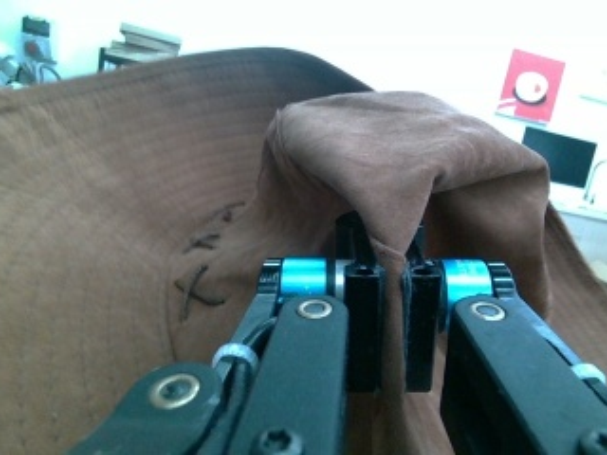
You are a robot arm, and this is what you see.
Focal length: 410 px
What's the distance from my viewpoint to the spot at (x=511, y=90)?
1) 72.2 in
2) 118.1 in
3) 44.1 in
2)
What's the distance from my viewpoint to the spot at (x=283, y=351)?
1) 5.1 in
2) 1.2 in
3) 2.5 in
3)
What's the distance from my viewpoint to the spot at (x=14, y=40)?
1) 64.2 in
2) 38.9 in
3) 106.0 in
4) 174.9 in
3)
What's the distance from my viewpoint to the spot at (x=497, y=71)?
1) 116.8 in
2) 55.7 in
1)
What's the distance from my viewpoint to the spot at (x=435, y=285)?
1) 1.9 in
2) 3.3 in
2)
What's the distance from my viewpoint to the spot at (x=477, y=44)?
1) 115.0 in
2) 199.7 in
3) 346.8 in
1)
